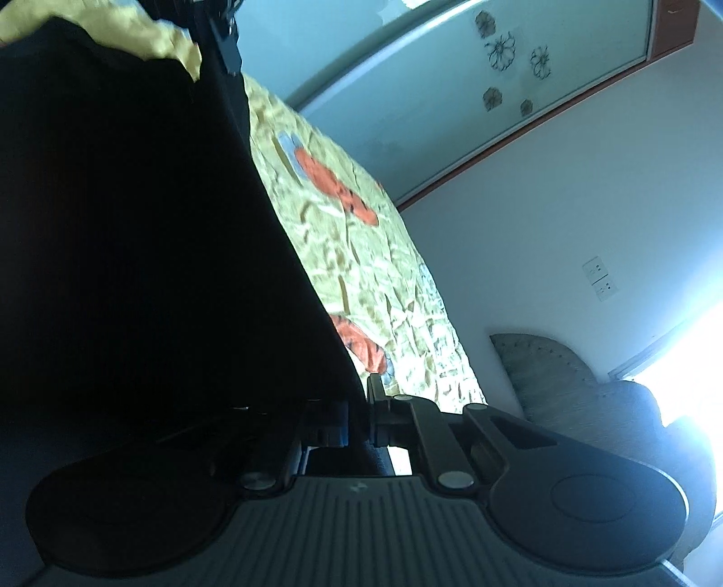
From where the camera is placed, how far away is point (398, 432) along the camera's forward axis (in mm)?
95

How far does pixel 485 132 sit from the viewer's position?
1226mm

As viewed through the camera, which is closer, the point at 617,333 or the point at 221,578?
the point at 221,578

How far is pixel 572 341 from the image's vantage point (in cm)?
119.8

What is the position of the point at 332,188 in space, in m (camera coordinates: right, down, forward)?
(-0.037, -0.160, 0.454)

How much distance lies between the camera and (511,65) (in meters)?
0.899

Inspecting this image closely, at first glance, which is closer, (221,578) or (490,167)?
(221,578)

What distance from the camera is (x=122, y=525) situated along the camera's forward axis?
0.035 m

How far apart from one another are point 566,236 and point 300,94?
1.202 meters

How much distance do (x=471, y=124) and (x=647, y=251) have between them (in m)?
0.955

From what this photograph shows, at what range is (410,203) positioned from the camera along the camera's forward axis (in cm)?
158.0

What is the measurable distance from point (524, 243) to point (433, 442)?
4.914 feet

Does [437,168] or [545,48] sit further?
[437,168]

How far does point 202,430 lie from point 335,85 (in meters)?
0.982

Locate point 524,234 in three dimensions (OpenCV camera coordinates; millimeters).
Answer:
(734, -305, 1356)

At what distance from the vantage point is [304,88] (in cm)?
81.5

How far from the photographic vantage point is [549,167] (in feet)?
4.307
